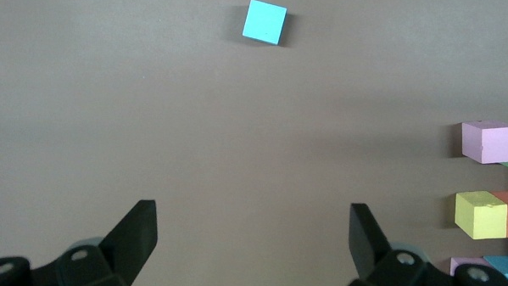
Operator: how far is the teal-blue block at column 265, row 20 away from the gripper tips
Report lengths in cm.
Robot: 40.7 cm
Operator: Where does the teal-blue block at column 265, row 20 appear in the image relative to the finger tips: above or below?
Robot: above
